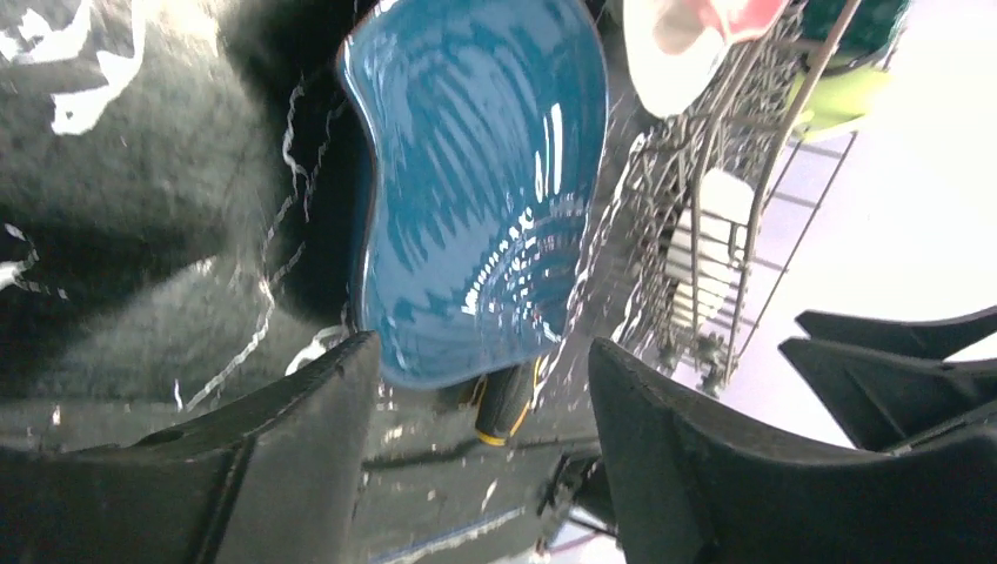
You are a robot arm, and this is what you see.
**How far is the dark blue plate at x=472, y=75 from the end of the gripper fingers? A rough figure will do.**
0.10 metres

